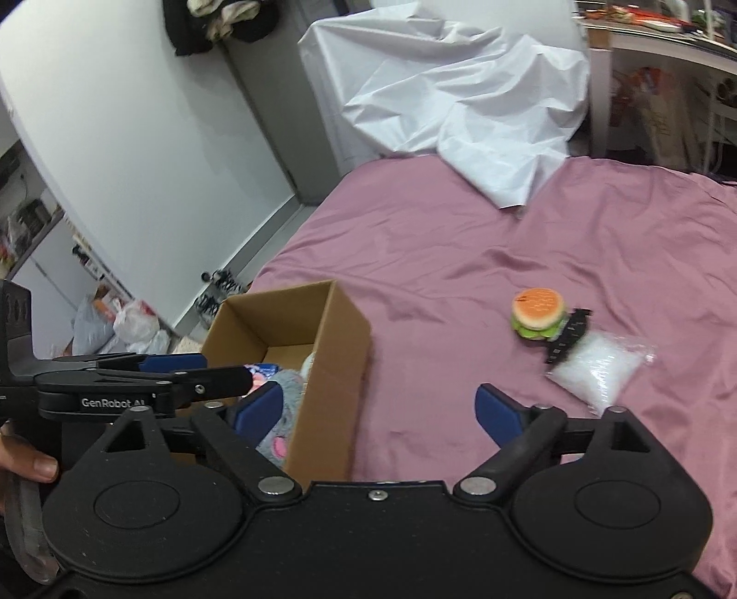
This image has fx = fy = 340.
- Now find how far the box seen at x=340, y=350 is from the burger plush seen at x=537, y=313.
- 18 cm.
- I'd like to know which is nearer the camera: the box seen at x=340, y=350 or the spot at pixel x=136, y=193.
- The box seen at x=340, y=350.
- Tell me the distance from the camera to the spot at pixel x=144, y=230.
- 113 cm.
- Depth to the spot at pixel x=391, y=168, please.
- 63 cm.
